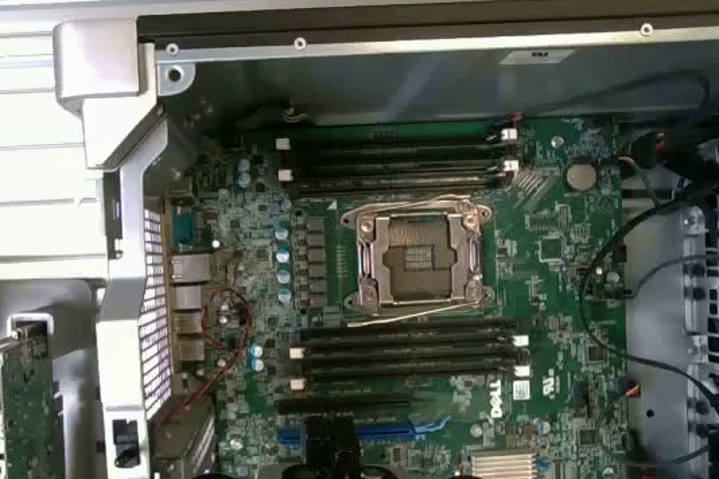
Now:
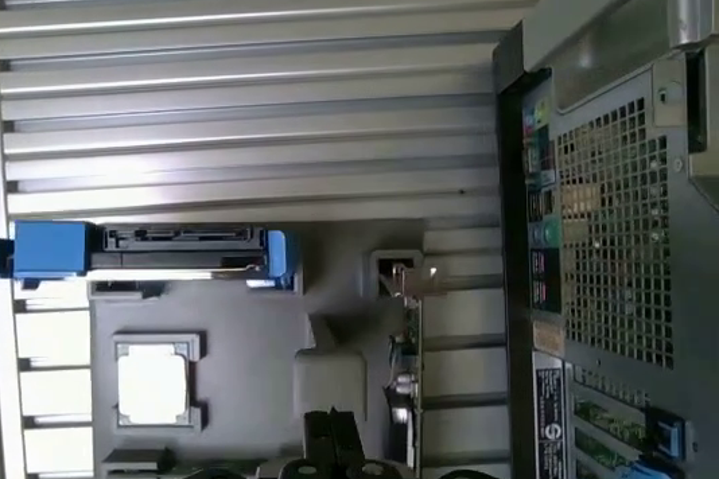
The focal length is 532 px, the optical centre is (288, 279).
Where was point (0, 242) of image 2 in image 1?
out of view
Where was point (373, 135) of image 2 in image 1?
[50, 201]
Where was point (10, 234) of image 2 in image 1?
out of view
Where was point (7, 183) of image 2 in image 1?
out of view
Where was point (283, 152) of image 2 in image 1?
out of view
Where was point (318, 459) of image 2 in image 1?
on the gripper
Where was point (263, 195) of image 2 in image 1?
out of view
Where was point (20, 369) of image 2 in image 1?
out of view
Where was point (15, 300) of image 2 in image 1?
out of view
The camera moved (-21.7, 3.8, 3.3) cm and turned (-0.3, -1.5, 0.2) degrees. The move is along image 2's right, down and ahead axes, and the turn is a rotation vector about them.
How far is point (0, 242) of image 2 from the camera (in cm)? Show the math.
Match in image 1: out of view, so can't triangulate
Estimated depth ≈ 19.5 cm
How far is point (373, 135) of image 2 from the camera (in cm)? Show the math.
Match in image 1: (50, 201)
Lens distortion: small
Corrected for the turn = (50, 201) rotated by (0.3, 1.5, -0.2) degrees = (66, 200)
Shift in x = 66 - 373 = -307 px
Pixels from centre = 66 - 288 = -222 px
Depth = (focal length × move right - pixels from centre × move ahead) / shift = (532 × (-21.7) - (-222) × 3.3) / (-307) = (-11544.4 - (-732.6)) / (-307) = -10811.8 / (-307) = 35.2 cm
